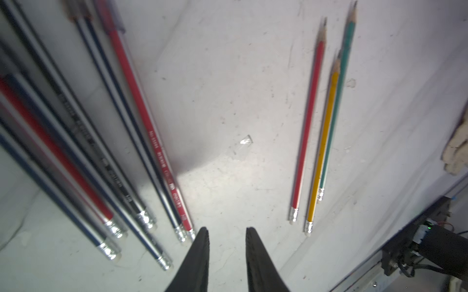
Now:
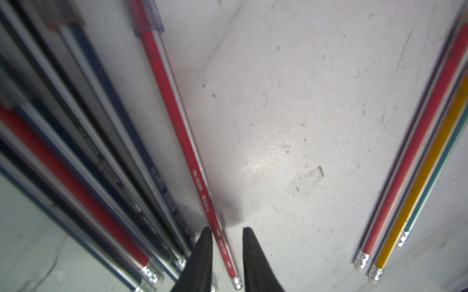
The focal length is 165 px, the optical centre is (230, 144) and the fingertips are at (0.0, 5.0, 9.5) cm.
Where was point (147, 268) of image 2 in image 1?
[112, 222]
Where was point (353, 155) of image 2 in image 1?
[271, 126]
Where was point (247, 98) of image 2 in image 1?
[188, 81]
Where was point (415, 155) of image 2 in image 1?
[313, 126]
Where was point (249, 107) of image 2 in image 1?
[191, 88]
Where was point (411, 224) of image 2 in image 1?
[323, 181]
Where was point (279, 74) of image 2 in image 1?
[209, 66]
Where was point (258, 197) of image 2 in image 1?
[204, 159]
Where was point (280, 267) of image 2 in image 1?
[231, 224]
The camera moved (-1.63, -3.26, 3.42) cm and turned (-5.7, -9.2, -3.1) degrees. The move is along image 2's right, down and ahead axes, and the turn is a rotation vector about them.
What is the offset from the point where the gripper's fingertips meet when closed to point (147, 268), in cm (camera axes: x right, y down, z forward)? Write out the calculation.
Same point in image 1: (112, 222)
Lens distortion: small
With the camera's turn undone = (112, 222) rotated by (5.7, 9.2, 3.1) degrees = (149, 192)
Parallax in y = 192 - 268 = -76 px
Pixels from centre = 192 - 144 = 48 px
Depth = (focal length × move down - pixels from centre × move ahead) / parallax = (165 × (-3.26) - 48 × 3.42) / (-76) = (-537.9 - 164.16) / (-76) = -702.06 / (-76) = 9.2 cm
Right of the camera ≈ -4.7 cm
Down from the camera ≈ 6.6 cm
Offset = (right, down, depth) - fingertips = (-4.7, 6.6, 9.2) - (0.0, 5.0, 9.5) = (-4.7, 1.6, -0.3) cm
Would the fingertips close on that exact spot? maybe
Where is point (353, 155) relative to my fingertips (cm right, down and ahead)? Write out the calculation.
Same point in image 1: (271, 126)
Lens distortion: small
With the camera's turn undone = (271, 126) rotated by (5.7, 9.2, 3.1) degrees = (303, 111)
Parallax in x = 303 - 353 = -50 px
Pixels from centre = 303 - 230 = 73 px
Depth = (focal length × move right - pixels from centre × move ahead) / parallax = (165 × (-1.63) - 73 × 3.42) / (-50) = (-268.95 - 249.66) / (-50) = -518.61 / (-50) = 10.4 cm
Right of the camera = (x - centre x) × depth / focal length = (353 - 230) × 10.4 / 165 = 7.8 cm
Down from the camera = (y - centre y) × depth / focal length = (155 - 144) × 10.4 / 165 = 0.7 cm
Offset = (right, down, depth) - fingertips = (7.8, 0.7, 10.4) - (0.0, 5.0, 9.5) = (7.8, -4.3, 0.9) cm
Would the fingertips close on that exact spot? no
